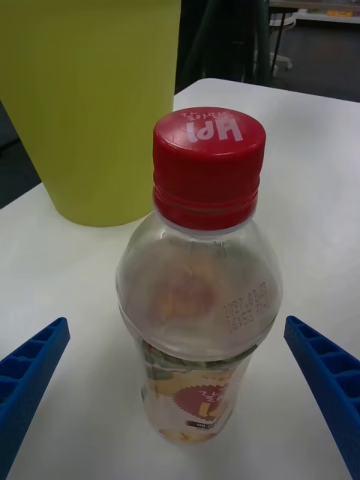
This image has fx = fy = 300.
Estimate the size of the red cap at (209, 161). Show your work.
Physical size ≈ 3.6 cm
Edges: (209, 107), (209, 229)
Size in pixels = 229 − 107 = 122 px
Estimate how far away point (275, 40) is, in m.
3.164
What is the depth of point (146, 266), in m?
0.099
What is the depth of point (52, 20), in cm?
19.9
